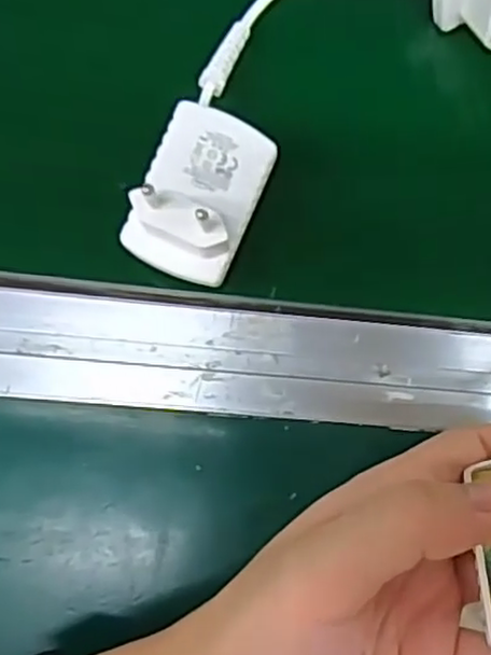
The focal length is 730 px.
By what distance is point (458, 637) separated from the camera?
0.21 meters

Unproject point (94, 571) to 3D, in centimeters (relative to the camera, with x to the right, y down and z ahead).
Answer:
(-5.6, 9.3, 27.4)

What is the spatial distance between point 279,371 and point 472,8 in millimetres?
165

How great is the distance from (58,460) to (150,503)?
37 mm

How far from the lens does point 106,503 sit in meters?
0.28

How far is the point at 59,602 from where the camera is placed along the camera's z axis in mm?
273

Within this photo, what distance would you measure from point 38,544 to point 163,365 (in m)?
0.08

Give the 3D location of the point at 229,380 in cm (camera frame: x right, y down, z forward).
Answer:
(-0.5, 2.2, 28.1)

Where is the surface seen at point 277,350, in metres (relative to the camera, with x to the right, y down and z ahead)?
(0.013, 0.011, 0.287)

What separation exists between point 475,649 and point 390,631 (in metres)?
0.03

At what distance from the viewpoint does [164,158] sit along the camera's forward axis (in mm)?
279

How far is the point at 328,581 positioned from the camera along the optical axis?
0.555 feet

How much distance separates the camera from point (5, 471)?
11.06 inches

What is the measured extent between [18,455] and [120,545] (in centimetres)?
5.0

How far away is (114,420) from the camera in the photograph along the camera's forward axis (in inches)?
11.07

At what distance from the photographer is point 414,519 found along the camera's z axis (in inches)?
6.73

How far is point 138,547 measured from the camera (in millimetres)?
273

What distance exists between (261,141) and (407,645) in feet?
0.60
